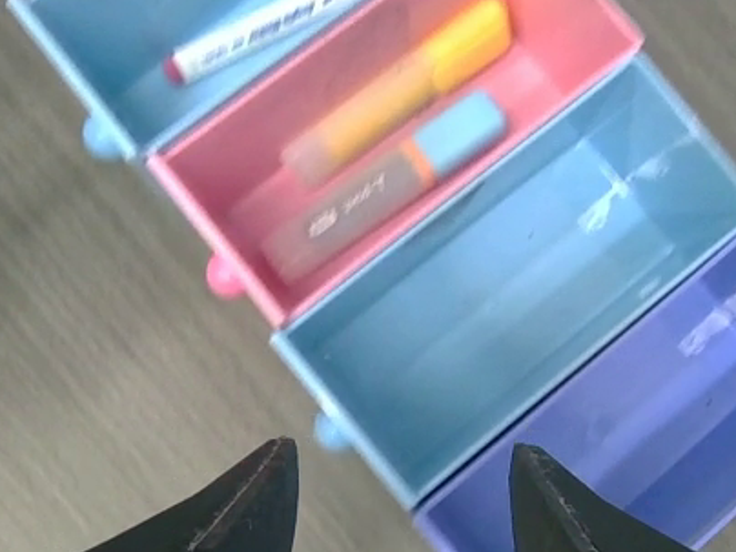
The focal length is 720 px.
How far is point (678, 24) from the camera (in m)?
0.33
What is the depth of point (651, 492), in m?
0.30
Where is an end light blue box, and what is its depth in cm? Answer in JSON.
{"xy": [467, 323], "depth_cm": 31.6}
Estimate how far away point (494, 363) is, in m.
0.32
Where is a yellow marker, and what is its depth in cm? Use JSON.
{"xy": [478, 35], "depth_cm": 30.1}
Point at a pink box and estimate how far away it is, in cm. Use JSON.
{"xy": [223, 173], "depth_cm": 27.6}
